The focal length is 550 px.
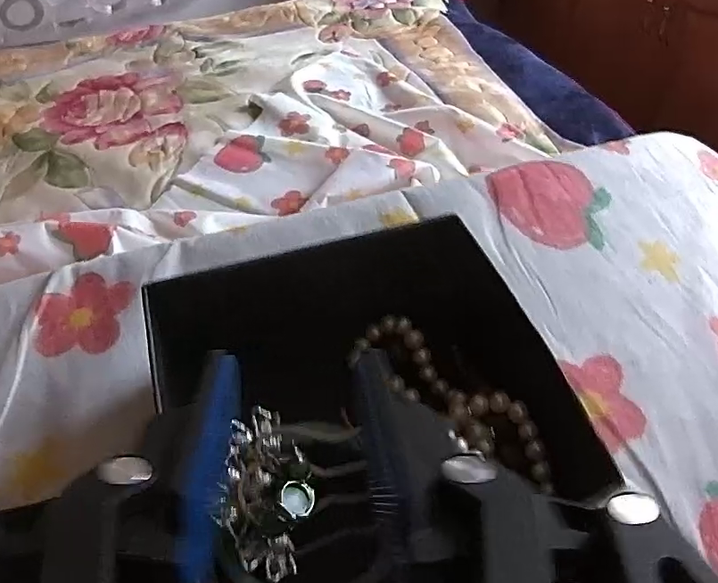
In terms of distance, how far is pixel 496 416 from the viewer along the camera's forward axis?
19.3 cm

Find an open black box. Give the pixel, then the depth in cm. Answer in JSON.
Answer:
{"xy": [299, 266], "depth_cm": 20.4}

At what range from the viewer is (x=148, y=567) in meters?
0.06

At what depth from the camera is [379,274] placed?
0.22m

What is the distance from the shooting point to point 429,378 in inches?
8.61

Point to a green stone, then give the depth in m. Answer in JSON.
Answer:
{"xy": [298, 500], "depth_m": 0.178}

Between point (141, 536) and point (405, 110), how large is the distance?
83.5 cm

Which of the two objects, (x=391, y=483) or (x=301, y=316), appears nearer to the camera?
(x=391, y=483)

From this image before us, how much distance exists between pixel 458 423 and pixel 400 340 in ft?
0.16

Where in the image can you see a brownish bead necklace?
(468, 408)

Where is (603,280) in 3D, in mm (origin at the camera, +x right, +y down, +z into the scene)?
(133, -3, 277)

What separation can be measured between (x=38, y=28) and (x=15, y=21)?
0.297 feet

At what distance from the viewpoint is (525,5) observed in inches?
61.56

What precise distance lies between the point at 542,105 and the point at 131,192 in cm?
71.9

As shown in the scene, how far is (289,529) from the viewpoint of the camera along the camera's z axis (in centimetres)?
17.5

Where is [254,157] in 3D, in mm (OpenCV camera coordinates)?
(-148, -192, 759)

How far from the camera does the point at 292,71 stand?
0.94 metres

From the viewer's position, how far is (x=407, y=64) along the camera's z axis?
0.97 metres

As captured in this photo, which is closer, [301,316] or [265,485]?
[265,485]

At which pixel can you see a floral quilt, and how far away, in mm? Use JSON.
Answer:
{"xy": [120, 105], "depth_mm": 865}

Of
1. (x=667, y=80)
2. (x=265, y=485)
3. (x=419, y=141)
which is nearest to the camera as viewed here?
(x=265, y=485)
